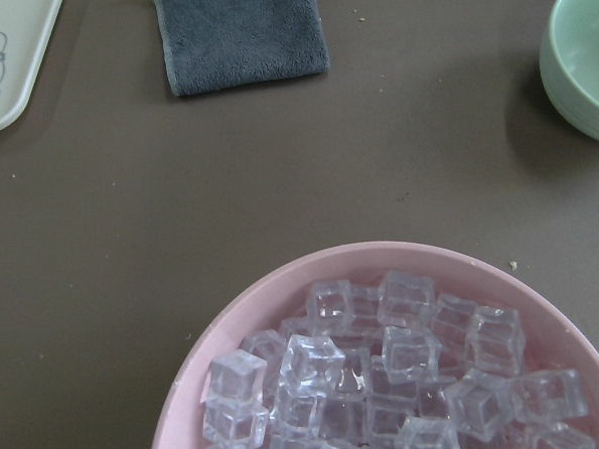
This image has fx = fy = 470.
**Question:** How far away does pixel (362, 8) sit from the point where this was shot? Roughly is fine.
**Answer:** about 0.38 metres

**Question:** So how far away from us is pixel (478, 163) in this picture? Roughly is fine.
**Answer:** about 0.34 metres

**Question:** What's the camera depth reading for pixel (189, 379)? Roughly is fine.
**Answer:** about 0.20 metres

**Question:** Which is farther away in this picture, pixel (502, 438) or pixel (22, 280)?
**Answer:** pixel (22, 280)

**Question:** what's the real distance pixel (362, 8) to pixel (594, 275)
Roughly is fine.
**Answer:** about 0.26 metres

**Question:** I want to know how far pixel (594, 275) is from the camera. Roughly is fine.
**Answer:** about 0.31 metres

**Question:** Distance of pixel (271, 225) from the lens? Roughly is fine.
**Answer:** about 0.32 metres

